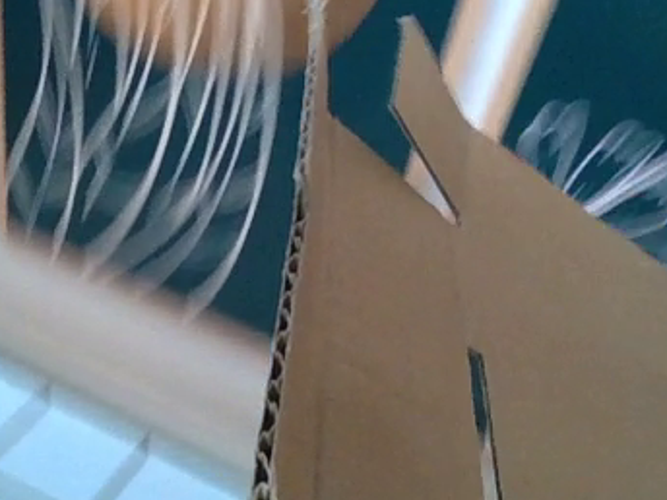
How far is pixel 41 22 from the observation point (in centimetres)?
51.3

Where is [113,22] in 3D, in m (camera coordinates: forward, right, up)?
(0.495, -0.143, 0.148)

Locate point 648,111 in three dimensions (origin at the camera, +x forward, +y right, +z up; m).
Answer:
(0.410, 0.158, 0.069)

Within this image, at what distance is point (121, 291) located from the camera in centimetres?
60.3

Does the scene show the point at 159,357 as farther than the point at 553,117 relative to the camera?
Yes

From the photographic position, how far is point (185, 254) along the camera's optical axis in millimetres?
563

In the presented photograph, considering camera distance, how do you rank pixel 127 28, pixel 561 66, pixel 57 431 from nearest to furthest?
pixel 561 66
pixel 127 28
pixel 57 431

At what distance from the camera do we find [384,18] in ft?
1.425

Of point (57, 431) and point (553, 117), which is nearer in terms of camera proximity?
point (553, 117)

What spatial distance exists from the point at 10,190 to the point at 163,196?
148 millimetres

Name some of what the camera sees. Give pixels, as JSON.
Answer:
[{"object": "paper box", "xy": [603, 468]}]

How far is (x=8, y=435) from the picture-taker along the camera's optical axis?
59.1cm

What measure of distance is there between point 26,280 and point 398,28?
15.44 inches

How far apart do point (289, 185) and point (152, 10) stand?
0.458ft

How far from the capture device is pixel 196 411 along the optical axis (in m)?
0.637

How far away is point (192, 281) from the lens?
57.1cm

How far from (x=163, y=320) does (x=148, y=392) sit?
0.278 feet

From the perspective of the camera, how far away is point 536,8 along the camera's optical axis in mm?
405
